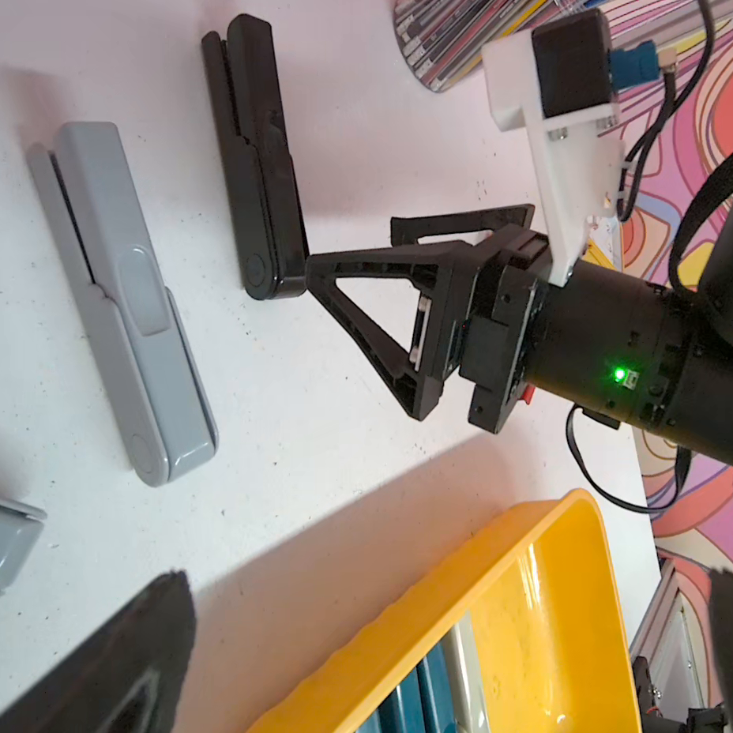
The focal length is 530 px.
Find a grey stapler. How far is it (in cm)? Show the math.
Pixel: (84, 182)
Opposite edges: (81, 315), (164, 287)
Size in the image = √((164 − 81)² + (315 − 287)²) = 88 px
Physical size ≈ 3.5 cm
Distance from the camera = focal length × physical size / size in the image = 530 × 3.5 / 88 = 21.1 cm
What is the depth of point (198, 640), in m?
0.241
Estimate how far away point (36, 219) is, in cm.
21.9
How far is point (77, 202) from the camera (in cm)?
21.1
